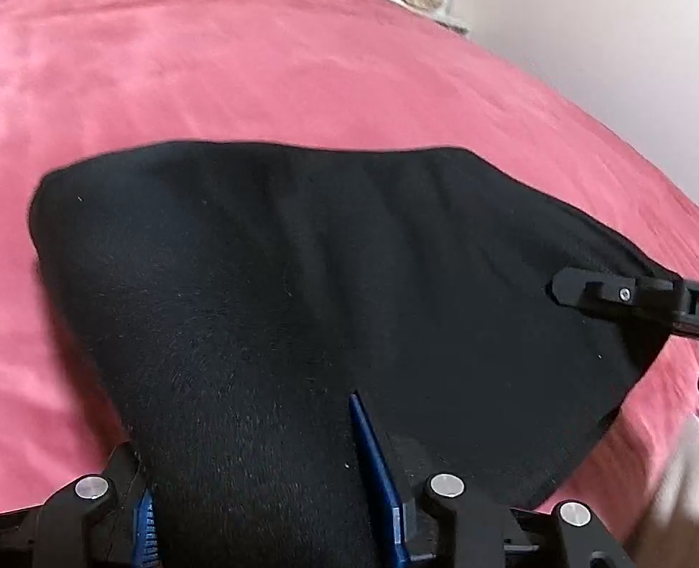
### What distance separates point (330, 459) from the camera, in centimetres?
Roughly 9.4 cm.

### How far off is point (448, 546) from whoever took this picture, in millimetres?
Close to 68 mm.

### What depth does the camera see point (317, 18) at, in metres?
Approximately 0.903 m.

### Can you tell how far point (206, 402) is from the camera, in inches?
Roughly 3.7 in.

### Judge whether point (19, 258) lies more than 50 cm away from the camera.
No

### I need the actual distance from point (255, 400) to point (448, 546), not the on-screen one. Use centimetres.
Best guess: 5.5 cm.

